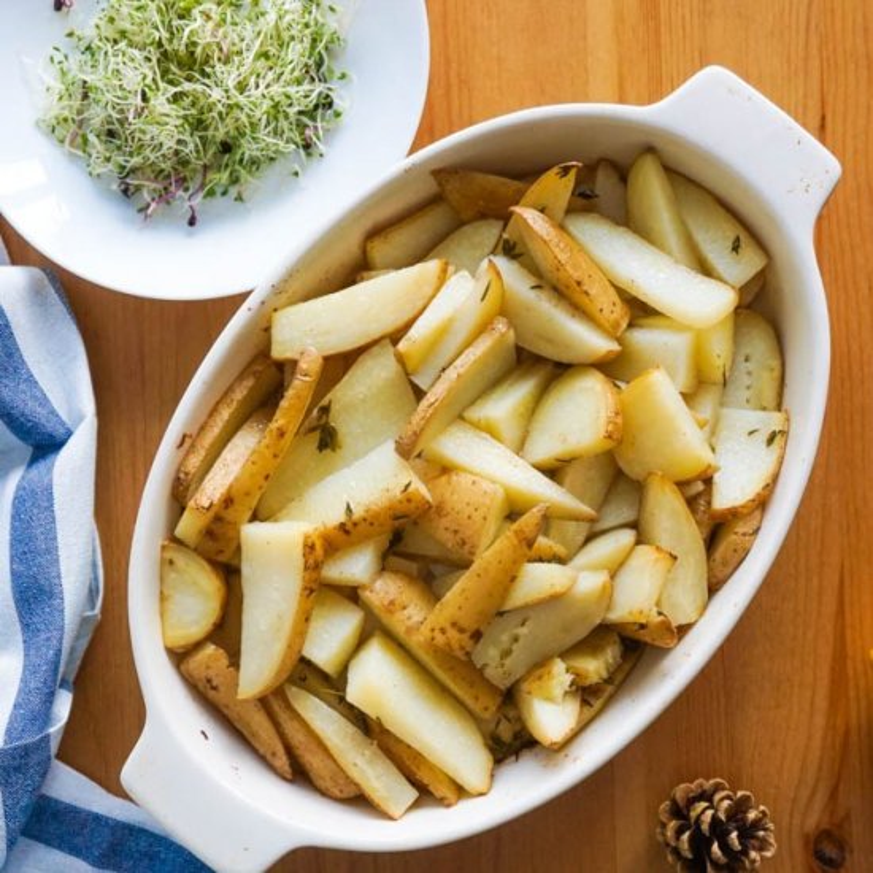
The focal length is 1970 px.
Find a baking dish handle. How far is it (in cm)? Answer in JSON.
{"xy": [753, 142], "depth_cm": 68.5}
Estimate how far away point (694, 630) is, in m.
0.703
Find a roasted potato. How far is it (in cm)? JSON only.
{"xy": [343, 426], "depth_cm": 70.2}
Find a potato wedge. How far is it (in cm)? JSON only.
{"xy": [261, 462], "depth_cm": 68.4}
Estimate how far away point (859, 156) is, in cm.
76.7
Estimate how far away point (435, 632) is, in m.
0.685
